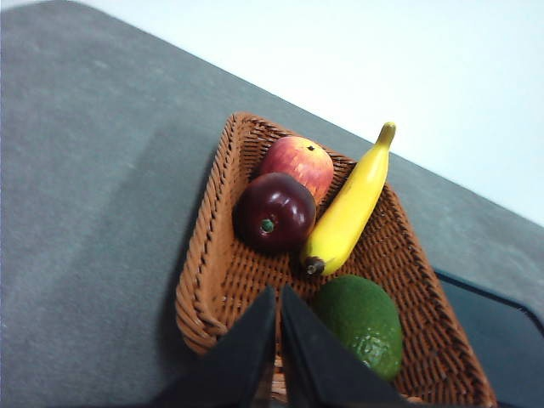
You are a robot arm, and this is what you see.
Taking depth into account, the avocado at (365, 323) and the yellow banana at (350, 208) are 14 centimeters apart.
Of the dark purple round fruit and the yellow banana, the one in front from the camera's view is the dark purple round fruit.
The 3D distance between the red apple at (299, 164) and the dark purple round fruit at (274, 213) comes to 7 centimeters.
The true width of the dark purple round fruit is 6 centimeters.
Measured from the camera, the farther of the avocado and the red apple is the red apple.
